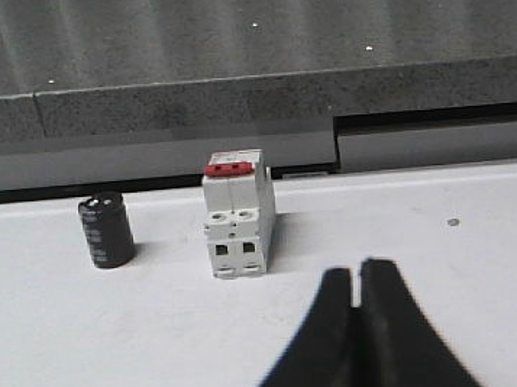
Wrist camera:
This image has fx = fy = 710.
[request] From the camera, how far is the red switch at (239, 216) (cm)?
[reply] It's 46.2 cm away.
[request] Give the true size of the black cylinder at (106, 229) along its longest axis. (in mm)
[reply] Estimated 52 mm.
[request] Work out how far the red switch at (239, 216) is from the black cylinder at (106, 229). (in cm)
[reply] I get 9.9 cm.
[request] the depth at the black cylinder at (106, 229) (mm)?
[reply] I'd say 488 mm.
